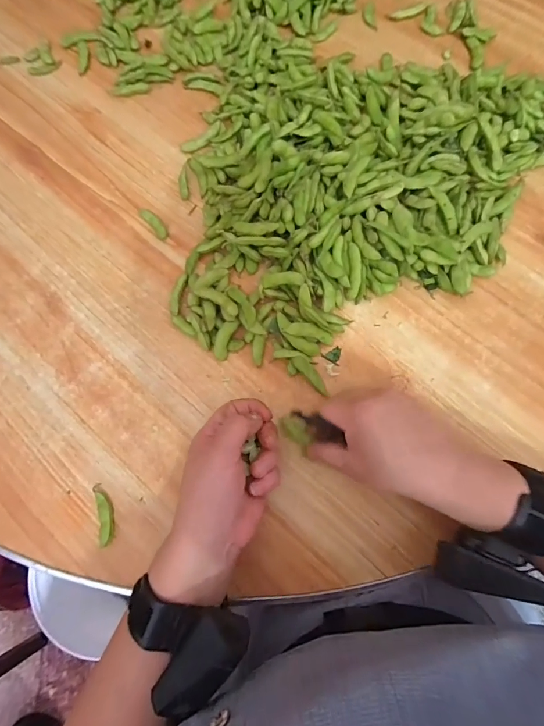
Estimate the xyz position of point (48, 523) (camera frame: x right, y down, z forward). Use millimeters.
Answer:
(-206, 148, 342)

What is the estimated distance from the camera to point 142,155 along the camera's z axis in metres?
0.461

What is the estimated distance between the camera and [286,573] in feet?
1.059

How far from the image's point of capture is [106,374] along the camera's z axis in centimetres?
38.0

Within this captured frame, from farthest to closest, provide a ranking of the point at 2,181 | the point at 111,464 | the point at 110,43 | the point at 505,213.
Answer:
the point at 110,43 → the point at 2,181 → the point at 505,213 → the point at 111,464

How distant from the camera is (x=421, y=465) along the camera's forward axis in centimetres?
26.5

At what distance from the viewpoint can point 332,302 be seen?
14.77 inches

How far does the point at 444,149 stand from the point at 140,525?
484mm

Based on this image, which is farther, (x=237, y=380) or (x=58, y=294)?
(x=58, y=294)

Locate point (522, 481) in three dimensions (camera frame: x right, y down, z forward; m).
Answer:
(0.172, 0.081, 0.255)

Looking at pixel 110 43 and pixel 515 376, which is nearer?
pixel 515 376

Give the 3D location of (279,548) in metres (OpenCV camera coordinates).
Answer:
(0.006, 0.164, 0.328)

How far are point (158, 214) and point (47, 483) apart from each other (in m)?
0.308

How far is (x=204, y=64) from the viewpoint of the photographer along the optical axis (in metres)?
0.493

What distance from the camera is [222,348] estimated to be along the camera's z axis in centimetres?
37.1

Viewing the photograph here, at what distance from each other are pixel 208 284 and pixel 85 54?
407 mm

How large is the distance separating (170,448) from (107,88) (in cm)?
48.6

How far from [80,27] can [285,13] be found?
0.299 meters

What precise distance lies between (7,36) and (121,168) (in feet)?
1.031

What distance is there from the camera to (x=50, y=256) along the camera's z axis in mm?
421

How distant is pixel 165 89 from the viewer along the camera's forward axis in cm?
49.1

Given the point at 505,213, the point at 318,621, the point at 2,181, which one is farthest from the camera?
the point at 2,181

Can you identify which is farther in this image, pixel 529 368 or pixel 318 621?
pixel 529 368
